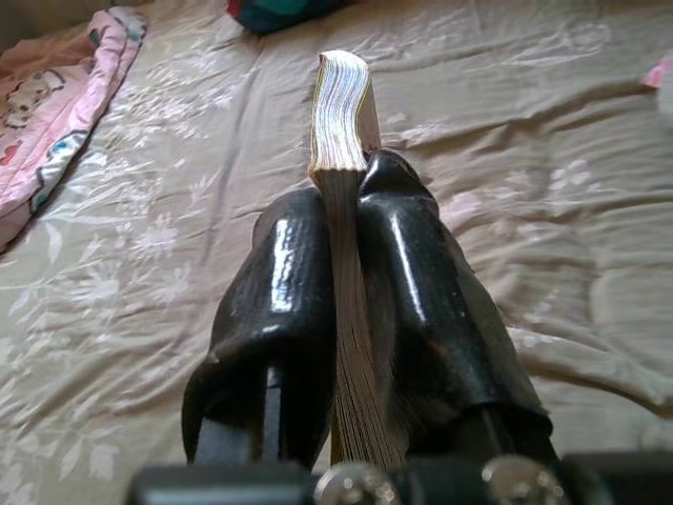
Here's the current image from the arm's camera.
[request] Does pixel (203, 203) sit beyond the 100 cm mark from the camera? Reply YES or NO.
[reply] NO
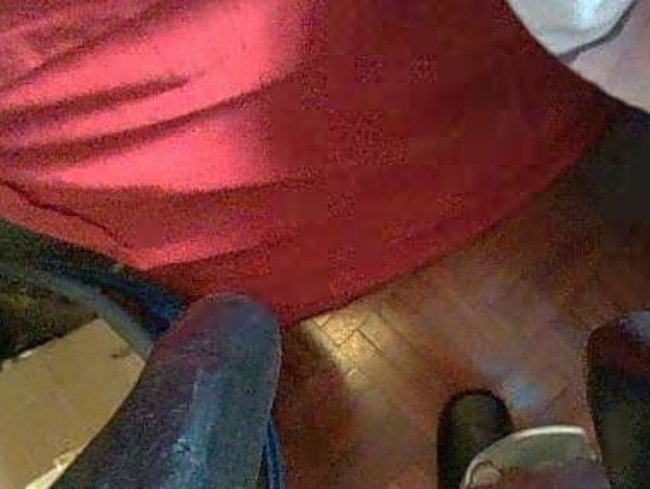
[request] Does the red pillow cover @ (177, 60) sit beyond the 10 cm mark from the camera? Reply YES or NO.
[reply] YES
